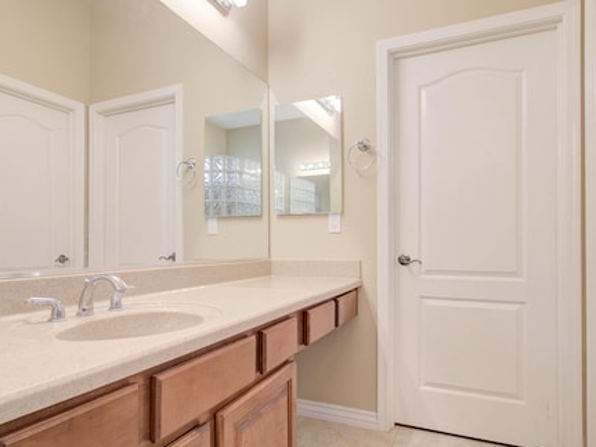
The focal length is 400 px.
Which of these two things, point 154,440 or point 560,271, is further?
point 560,271

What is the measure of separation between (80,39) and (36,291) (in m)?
0.83

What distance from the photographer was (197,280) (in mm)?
1726

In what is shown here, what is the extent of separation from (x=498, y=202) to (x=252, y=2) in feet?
5.57

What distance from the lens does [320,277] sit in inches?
86.9

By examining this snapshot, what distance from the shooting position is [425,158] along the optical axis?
2144 mm

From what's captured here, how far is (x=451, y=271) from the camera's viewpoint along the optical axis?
2.08 meters

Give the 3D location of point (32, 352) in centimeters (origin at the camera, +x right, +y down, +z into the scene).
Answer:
(-49, 24, 69)

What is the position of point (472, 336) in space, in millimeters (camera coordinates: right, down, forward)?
(846, 564, 2044)

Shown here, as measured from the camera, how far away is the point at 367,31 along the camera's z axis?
2223mm

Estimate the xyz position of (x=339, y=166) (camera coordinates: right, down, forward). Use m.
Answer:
(0.21, -0.30, 2.23)

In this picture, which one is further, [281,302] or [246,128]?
[246,128]

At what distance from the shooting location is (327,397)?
220 centimetres

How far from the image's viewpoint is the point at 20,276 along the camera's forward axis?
1.06 m

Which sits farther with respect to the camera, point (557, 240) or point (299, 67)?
point (299, 67)

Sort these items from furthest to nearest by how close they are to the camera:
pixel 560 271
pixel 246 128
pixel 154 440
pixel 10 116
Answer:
pixel 246 128 → pixel 560 271 → pixel 10 116 → pixel 154 440

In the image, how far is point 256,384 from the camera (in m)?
1.13

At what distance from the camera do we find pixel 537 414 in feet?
6.32

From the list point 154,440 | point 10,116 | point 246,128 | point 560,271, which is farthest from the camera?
point 246,128

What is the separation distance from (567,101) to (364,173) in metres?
0.90

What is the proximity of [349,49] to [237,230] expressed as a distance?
1.14 metres

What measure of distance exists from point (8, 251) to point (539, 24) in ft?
7.54

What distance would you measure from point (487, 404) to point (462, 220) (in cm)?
90
